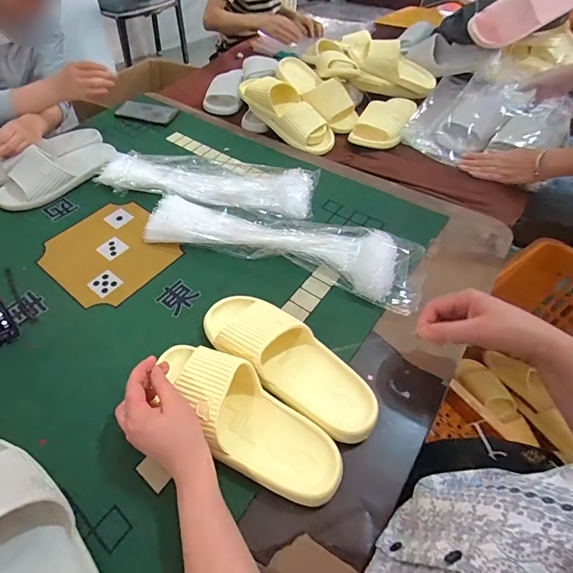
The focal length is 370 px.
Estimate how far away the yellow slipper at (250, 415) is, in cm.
44.4
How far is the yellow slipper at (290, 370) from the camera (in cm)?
48.6
